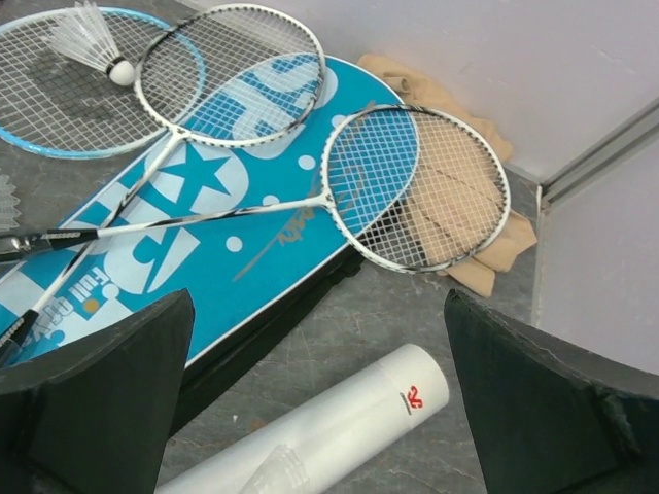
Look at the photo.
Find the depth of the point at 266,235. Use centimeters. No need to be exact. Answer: ~45 centimeters
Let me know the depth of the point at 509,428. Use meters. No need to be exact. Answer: ~0.10 meters
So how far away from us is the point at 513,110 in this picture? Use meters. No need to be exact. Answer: ~0.59 meters
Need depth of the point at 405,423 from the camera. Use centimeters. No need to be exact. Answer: ~37 centimeters
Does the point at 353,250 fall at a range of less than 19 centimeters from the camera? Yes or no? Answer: no
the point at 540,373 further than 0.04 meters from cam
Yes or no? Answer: yes
